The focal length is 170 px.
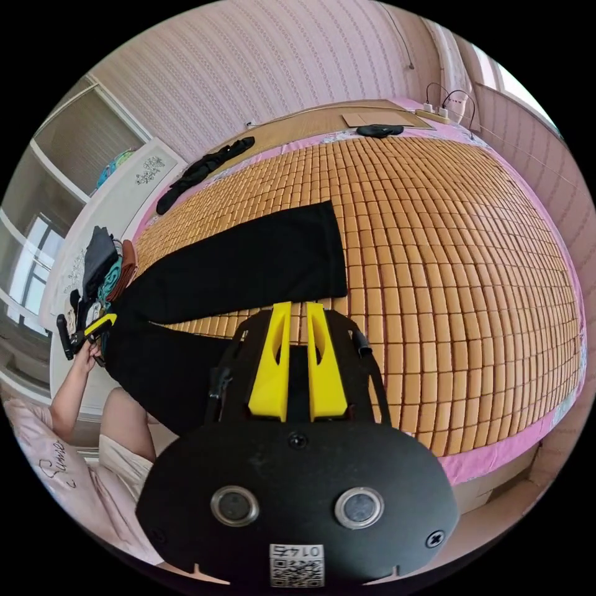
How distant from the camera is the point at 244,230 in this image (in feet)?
1.074

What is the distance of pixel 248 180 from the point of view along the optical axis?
42.6 cm

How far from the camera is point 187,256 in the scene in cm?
37.1

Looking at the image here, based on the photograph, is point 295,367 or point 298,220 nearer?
point 295,367

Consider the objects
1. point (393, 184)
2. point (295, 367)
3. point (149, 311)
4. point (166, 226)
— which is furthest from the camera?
point (166, 226)

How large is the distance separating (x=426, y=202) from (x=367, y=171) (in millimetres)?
143

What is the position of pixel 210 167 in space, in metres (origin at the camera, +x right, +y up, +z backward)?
(-0.428, 0.665, -0.623)

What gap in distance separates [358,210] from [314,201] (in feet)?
0.295

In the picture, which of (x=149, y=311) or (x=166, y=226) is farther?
(x=166, y=226)

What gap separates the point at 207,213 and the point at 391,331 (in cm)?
55.0

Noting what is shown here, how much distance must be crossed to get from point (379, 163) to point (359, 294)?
323 mm

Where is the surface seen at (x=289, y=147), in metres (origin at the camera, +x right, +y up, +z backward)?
(-0.033, 0.540, -0.454)

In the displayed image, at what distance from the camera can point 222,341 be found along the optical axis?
0.808 ft

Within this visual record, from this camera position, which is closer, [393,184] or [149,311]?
[393,184]

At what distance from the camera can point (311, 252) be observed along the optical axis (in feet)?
0.821

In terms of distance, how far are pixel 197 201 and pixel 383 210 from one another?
0.650m

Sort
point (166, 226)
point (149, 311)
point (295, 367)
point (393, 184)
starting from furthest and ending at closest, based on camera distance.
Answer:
1. point (166, 226)
2. point (149, 311)
3. point (393, 184)
4. point (295, 367)

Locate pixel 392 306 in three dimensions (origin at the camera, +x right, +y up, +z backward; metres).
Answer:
(0.109, -0.002, -0.187)

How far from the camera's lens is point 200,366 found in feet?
0.793

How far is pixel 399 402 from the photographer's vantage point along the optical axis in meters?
0.150

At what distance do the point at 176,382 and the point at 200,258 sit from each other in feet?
0.856

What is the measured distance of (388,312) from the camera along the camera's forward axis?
0.186 meters

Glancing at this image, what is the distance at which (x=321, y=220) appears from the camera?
0.269 metres
